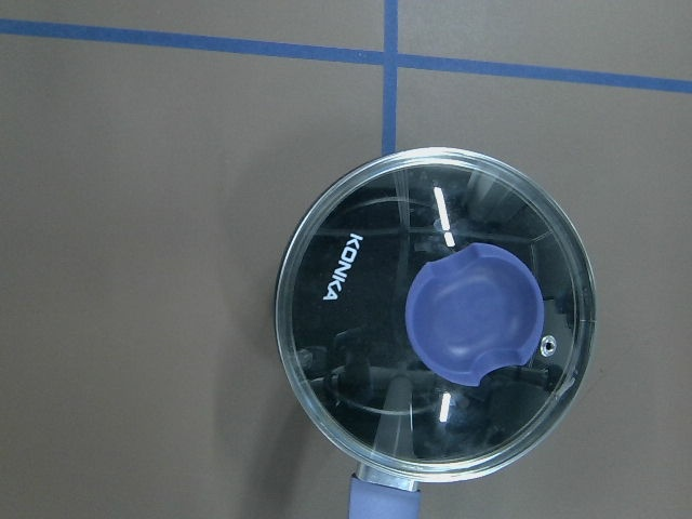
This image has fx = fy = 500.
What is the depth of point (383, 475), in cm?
26.6
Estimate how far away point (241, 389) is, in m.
0.335
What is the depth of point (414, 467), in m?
0.262
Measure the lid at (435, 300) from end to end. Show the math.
True span ≈ 17.4 cm
Edges: (435, 148), (435, 479)
Span in the image = 479 - 148 = 331 px
